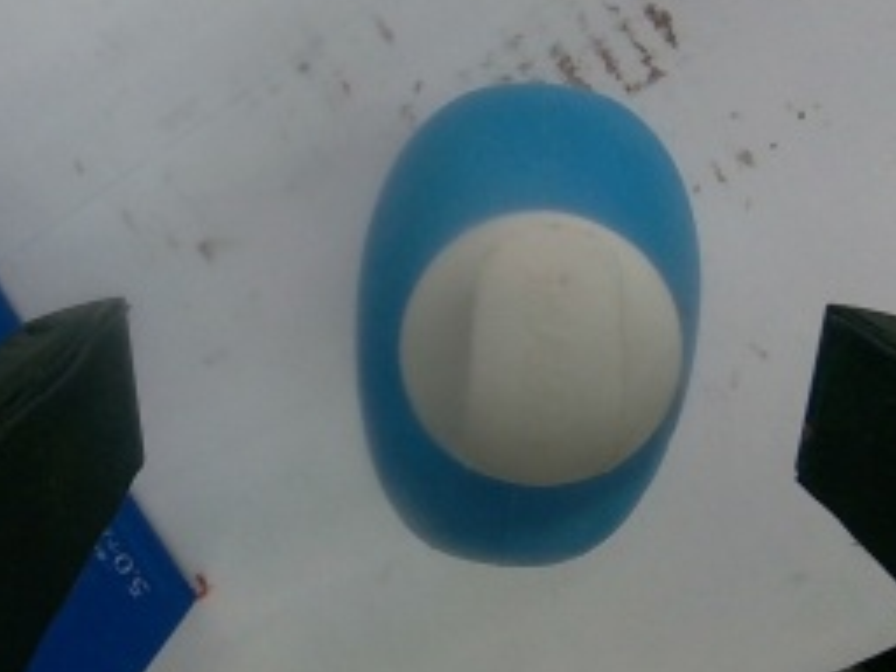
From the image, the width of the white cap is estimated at 3.2 cm.
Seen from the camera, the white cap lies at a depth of 8.3 cm.
